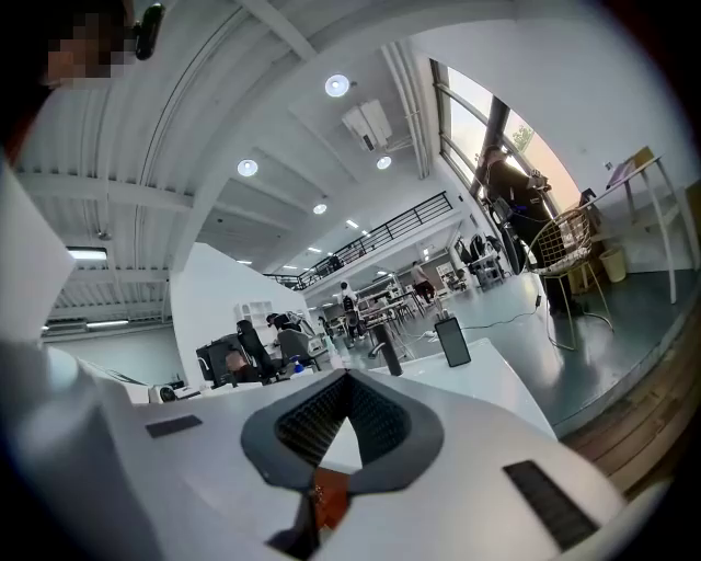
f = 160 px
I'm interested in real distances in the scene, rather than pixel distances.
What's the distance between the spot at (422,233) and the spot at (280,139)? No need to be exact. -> around 5.5 m
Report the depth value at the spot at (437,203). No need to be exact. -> around 5.4 m
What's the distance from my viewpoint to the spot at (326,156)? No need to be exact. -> around 4.8 m
